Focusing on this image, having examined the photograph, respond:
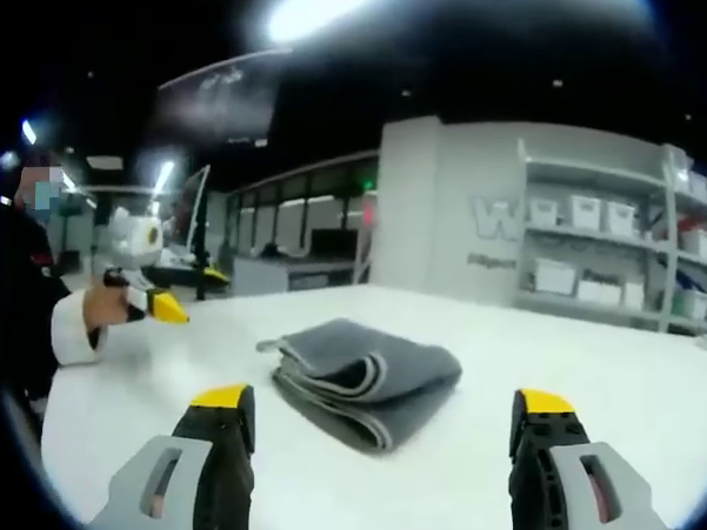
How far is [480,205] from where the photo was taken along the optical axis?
7.582 feet

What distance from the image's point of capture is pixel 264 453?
16.0 cm

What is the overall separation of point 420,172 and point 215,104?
7.629ft

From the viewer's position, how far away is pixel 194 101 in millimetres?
548

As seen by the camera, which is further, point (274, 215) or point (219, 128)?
point (274, 215)

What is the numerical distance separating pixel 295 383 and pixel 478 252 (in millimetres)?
2505

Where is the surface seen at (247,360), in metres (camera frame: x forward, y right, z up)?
(0.335, -0.163, -0.141)

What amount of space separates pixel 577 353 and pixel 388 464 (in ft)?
1.629

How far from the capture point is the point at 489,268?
2.275 meters

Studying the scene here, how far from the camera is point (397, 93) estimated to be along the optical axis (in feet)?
7.706

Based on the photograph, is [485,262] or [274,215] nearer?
[485,262]

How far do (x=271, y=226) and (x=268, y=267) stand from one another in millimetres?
3048

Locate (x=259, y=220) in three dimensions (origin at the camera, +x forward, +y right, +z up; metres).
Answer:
(5.209, -2.088, 0.997)

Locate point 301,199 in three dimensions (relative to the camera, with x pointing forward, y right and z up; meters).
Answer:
(4.477, -0.970, 1.224)

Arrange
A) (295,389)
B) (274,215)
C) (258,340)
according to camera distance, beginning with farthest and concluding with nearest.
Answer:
(274,215), (258,340), (295,389)

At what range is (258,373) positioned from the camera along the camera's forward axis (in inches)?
11.90

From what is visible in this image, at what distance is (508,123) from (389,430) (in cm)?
304.2

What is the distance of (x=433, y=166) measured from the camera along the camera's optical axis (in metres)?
2.427

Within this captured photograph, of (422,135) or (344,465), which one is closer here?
(344,465)

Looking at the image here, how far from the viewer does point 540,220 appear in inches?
62.65

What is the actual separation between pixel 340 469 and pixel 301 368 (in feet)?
0.407

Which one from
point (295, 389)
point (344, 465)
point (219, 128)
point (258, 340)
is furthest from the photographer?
point (219, 128)

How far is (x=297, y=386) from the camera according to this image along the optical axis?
0.794ft
